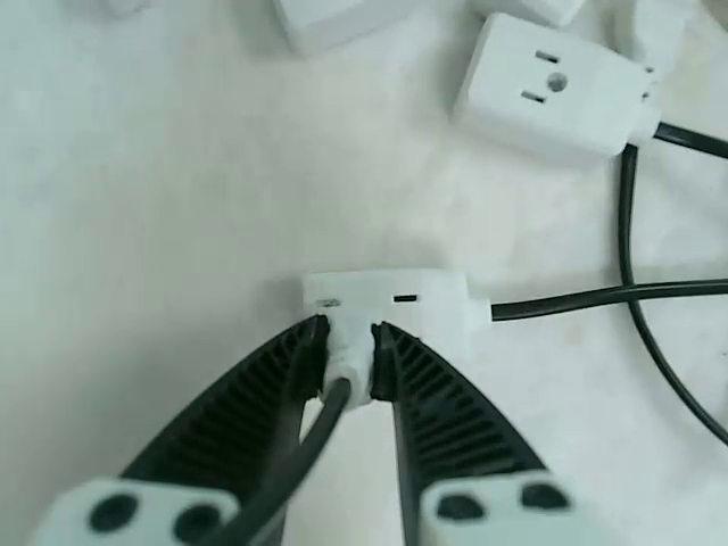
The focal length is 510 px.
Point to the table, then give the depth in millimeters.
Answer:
[135,205], 163 millimeters

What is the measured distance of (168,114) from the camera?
16.3 cm

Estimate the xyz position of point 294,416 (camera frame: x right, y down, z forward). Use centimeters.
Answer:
(-1.7, 3.0, 10.6)

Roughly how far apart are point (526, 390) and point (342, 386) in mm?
73

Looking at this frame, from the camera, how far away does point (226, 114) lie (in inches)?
6.44

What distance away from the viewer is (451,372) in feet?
0.36

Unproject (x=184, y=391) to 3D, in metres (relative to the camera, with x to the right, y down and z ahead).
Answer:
(-0.060, 0.037, 0.162)

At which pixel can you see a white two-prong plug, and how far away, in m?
[347, 369], 0.119 m

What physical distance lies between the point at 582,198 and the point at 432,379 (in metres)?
0.09

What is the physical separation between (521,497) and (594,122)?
10.9cm

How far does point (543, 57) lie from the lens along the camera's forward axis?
0.15m

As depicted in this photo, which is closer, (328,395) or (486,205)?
(328,395)

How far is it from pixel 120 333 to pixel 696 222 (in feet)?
0.61

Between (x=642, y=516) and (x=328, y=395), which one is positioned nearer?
(x=328, y=395)

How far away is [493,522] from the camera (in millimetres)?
71

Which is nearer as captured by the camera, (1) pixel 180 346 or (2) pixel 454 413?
(2) pixel 454 413

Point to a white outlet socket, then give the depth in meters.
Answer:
(393, 305), 0.149 meters

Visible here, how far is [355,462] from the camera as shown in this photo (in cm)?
16.2

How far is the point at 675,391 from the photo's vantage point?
0.530ft

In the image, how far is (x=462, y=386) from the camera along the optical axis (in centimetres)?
10.5
